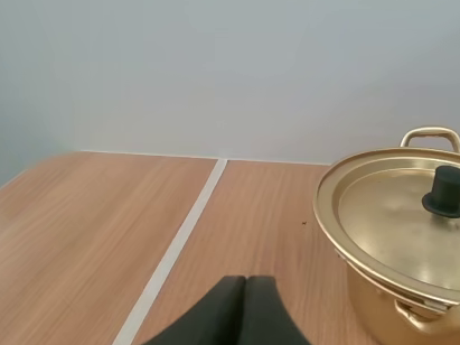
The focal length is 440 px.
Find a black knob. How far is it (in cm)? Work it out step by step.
Pixel: (451, 182)
Endpoints: (440, 215), (456, 168)
Apparent size = √((456 − 440)² + (215 − 168)²) = 50 px
Physical size ≈ 3.1 cm
Depth = focal length × physical size ÷ apparent size = 440 × 3.1 ÷ 50 = 27.3 cm
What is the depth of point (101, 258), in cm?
35.3
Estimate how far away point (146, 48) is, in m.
0.455
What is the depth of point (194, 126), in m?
0.496
